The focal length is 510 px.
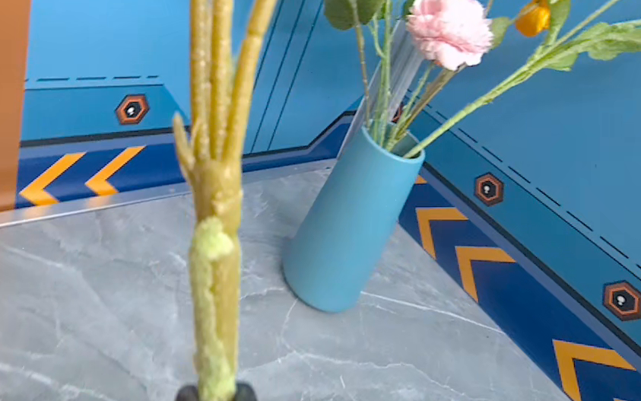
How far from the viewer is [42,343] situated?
1.531 feet

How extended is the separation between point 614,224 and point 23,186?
0.730 m

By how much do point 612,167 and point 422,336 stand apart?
0.305m

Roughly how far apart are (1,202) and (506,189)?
691 mm

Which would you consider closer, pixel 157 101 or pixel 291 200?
pixel 157 101

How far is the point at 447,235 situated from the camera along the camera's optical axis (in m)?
0.893

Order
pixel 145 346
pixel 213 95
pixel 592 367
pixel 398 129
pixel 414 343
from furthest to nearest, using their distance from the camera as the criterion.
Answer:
pixel 592 367 → pixel 414 343 → pixel 398 129 → pixel 145 346 → pixel 213 95

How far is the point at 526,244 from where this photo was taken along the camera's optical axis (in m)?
0.807

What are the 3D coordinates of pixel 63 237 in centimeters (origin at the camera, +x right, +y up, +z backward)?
(-30.0, -4.2, -56.0)

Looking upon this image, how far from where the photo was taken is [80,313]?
50.5 centimetres

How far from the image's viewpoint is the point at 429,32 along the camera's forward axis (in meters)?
0.511

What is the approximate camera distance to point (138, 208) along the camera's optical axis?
64.2 centimetres

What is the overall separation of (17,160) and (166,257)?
207 millimetres

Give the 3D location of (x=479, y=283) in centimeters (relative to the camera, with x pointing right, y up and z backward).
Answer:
(22.9, -11.0, -86.9)

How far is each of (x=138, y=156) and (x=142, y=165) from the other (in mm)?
18

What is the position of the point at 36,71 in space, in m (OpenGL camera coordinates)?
(-0.304, 0.127, -0.489)

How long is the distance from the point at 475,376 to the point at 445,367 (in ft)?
0.129

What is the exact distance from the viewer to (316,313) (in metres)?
0.650

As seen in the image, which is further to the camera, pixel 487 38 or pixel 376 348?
pixel 376 348

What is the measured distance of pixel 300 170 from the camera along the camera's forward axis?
0.864 meters

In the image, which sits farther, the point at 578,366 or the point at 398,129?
the point at 578,366

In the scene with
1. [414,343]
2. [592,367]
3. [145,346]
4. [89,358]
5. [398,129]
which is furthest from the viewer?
[592,367]

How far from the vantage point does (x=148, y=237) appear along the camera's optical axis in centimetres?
61.7
